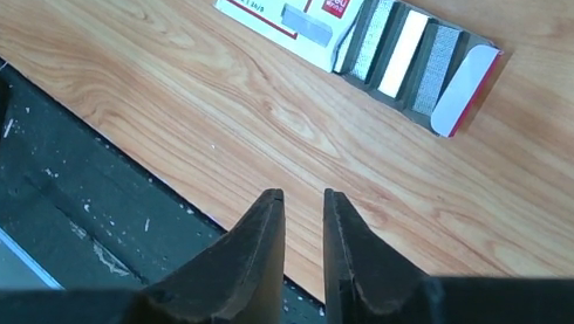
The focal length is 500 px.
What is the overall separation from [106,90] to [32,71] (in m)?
0.069

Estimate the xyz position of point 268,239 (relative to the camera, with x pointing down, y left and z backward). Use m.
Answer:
(0.016, 0.004, -0.109)

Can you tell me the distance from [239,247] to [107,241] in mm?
247

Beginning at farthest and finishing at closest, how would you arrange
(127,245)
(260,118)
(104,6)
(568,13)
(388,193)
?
(127,245)
(104,6)
(260,118)
(388,193)
(568,13)

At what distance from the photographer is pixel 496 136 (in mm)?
192

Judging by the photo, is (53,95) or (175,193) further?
(53,95)

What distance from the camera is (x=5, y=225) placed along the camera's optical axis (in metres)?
0.373

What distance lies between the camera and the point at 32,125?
337 mm

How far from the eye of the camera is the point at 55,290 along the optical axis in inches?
1.39

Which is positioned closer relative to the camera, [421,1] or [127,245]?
[421,1]

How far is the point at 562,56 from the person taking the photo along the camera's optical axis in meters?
0.174

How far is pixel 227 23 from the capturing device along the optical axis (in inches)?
9.57

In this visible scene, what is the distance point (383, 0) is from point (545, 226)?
10.7 cm

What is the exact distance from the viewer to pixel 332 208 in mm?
123

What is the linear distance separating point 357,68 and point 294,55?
0.037 metres

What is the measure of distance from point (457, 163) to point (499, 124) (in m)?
0.023

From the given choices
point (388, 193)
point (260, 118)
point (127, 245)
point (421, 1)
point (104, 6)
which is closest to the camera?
point (421, 1)

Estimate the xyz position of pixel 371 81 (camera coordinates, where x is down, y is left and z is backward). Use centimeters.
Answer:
(-3.3, -3.5, -20.2)

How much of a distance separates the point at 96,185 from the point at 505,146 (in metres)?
0.240

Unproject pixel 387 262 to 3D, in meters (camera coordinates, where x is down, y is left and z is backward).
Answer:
(0.018, -0.018, -0.089)

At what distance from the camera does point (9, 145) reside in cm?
35.3

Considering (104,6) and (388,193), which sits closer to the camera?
(388,193)

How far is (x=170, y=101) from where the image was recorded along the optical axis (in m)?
0.273
